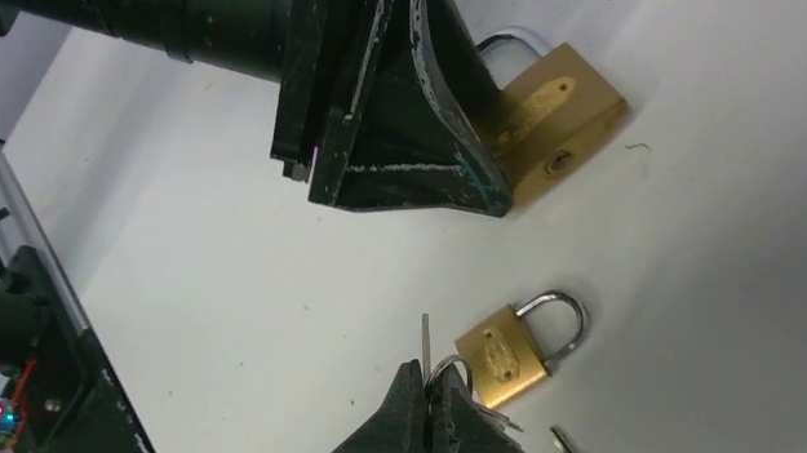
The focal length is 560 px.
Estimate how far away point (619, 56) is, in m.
0.26
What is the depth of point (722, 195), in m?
0.22
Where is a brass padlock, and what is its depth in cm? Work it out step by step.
Location: (497, 346)
Edge pixels: (504, 307), (547, 376)
Apparent size = √((547 - 504)² + (376 - 307)²) = 81 px
Actual size ≈ 3.6 cm
Distance = focal length × actual size / apparent size = 560 × 3.6 / 81 = 24.9 cm
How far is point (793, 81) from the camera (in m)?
0.21
